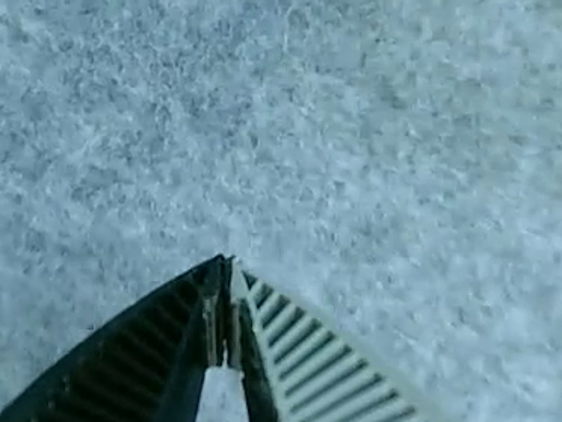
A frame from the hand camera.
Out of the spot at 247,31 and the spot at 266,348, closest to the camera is the spot at 266,348.
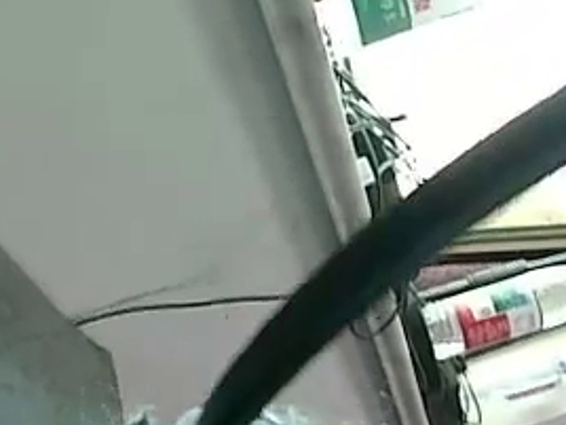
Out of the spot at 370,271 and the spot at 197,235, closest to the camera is the spot at 370,271.
